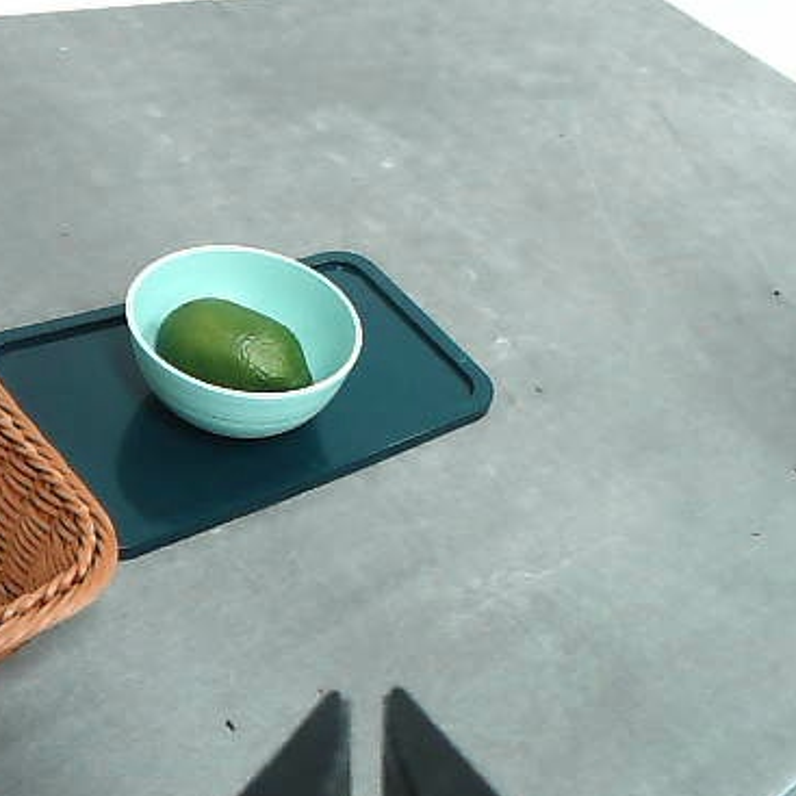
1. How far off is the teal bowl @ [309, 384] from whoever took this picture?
roughly 52.3 cm
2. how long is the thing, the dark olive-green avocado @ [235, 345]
roughly 8.0 cm
